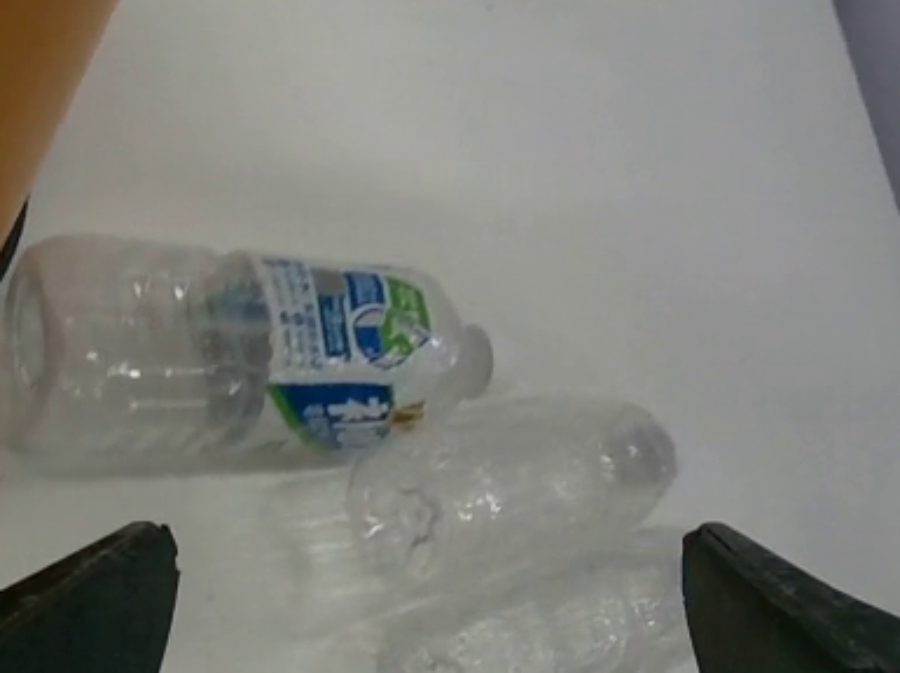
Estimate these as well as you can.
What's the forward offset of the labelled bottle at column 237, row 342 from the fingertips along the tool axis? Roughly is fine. 5 in
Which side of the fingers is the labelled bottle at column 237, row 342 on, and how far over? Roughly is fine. left by 3 in
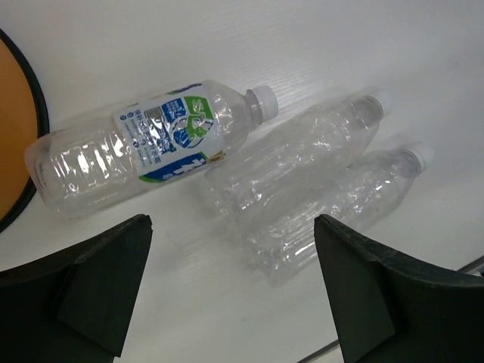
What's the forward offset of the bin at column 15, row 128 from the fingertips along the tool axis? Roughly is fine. 4 in
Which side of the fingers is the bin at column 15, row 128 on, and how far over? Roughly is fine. left by 7 in
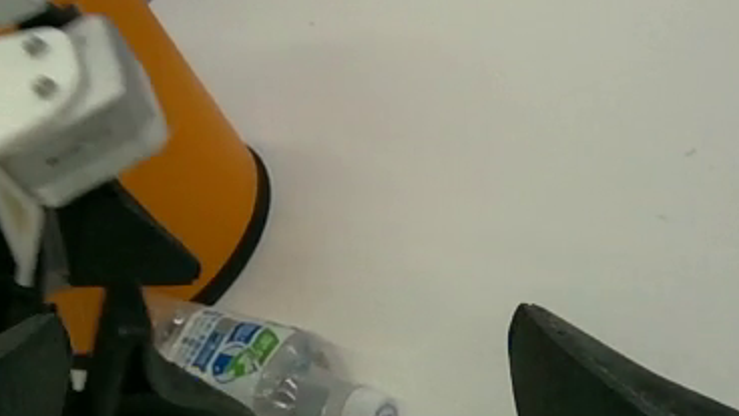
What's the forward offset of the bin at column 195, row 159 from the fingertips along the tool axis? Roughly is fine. 11 in
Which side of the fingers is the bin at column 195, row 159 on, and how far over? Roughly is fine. left by 3 in
